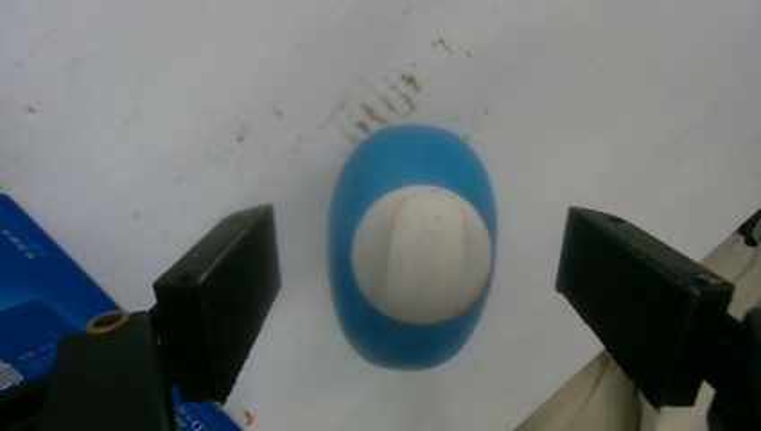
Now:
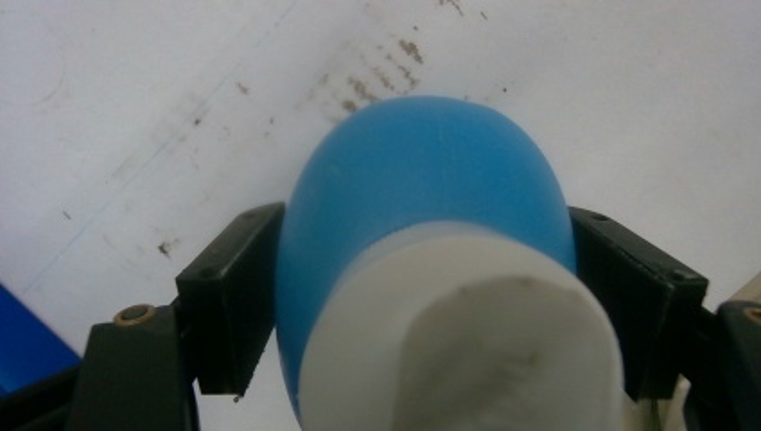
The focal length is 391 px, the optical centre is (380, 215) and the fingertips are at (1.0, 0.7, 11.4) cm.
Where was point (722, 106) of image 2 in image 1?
[664, 123]
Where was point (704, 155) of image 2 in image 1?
[651, 163]
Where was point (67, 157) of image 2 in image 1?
[137, 167]
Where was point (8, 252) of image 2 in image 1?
[88, 244]
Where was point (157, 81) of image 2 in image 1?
[209, 107]
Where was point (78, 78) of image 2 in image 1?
[148, 105]
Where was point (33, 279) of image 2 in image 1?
[107, 266]
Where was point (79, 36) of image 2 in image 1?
[151, 74]
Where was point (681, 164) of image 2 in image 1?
[632, 171]
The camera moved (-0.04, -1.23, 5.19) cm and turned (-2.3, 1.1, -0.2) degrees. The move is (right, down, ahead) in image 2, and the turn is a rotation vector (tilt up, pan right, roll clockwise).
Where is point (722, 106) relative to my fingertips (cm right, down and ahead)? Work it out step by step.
Same point in image 1: (664, 123)
Lens distortion: small
With the camera's turn undone = (664, 123) rotated by (2.3, -1.1, 0.2) degrees = (656, 109)
Disparity in x = 656 - 722 = -66 px
Pixels from centre = 656 - 380 = 276 px
Depth = (focal length · move right - pixels from centre · move ahead) / disparity = (391 · (-0.04) - 276 · 5.19) / (-66) = (-15.64 - 1432.44) / (-66) = -1448.08 / (-66) = 21.9 cm
Right of the camera ≈ 19.3 cm
Down from the camera ≈ -6.2 cm
Offset = (right, down, depth) - fingertips = (19.3, -6.2, 21.9) - (1.0, 0.7, 11.4) = (18.3, -6.9, 10.5) cm
Would the fingertips close on that exact spot? no
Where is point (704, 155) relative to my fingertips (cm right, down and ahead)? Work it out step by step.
Same point in image 1: (651, 163)
Lens distortion: small
With the camera's turn undone = (651, 163) rotated by (2.3, -1.1, 0.2) degrees = (642, 149)
Disparity in x = 642 - 704 = -62 px
Pixels from centre = 642 - 380 = 262 px
Depth = (focal length · move right - pixels from centre · move ahead) / disparity = (391 · (-0.04) - 262 · 5.19) / (-62) = (-15.64 - 1359.78) / (-62) = -1375.42 / (-62) = 22.2 cm
Right of the camera ≈ 18.6 cm
Down from the camera ≈ -3.5 cm
Offset = (right, down, depth) - fingertips = (18.6, -3.5, 22.2) - (1.0, 0.7, 11.4) = (17.6, -4.2, 10.8) cm
Would the fingertips close on that exact spot? no
